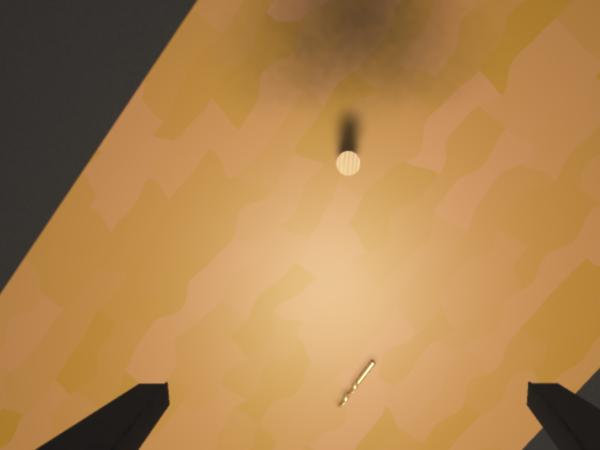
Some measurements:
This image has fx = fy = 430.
The scene depth at point (493, 87) is 15 inches.
From the cylinder located at (348, 163) to point (254, 139) it is 5 inches.
Point (85, 80) has a depth from the camera of 49 inches.
The actual distance between point (262, 141) and point (274, 284) is close to 6 inches.
